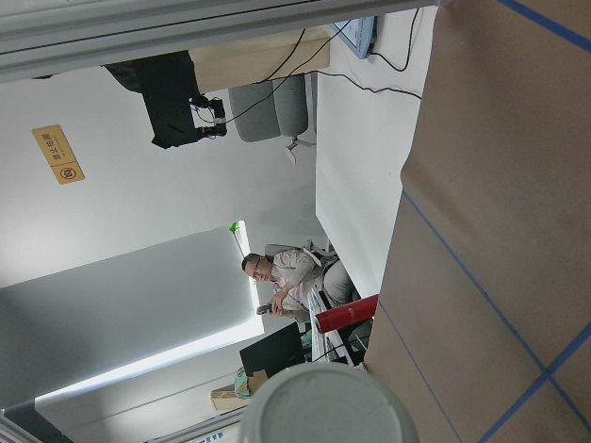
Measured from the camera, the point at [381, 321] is 1178 mm away.
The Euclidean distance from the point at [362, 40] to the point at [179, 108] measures 554 mm.
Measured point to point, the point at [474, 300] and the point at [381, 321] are 479 mm apart.
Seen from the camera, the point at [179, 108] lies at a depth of 1250 mm.
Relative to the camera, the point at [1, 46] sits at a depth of 427 mm.
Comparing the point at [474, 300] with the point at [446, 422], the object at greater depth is the point at [446, 422].
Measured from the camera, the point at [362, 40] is 1004 mm away.
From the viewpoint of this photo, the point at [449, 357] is 868 mm away.
